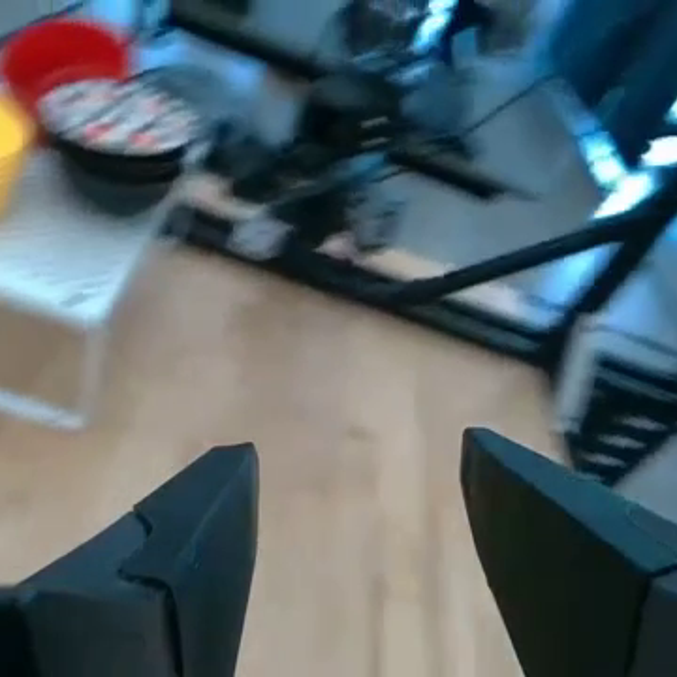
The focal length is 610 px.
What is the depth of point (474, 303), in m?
0.865
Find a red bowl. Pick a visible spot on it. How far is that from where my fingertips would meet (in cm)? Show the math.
Where the fingertips would meet: pixel (354, 451), depth: about 11.0 cm
Red bowl: pixel (64, 49), depth: about 55.4 cm
Forward = object depth - fingertip depth = 55.4 - 11.0 = 44.4 cm
Right of the fingertips: about -22.4 cm
Down from the fingertips: about -28.9 cm
Distance = sqrt(forward^2 + right^2 + down^2) = sqrt(44.4^2 + (-22.4)^2 + (-28.9)^2) = 57.5 cm
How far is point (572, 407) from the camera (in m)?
0.757
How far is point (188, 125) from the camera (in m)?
0.501
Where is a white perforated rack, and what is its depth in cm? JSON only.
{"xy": [53, 260], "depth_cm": 45.9}
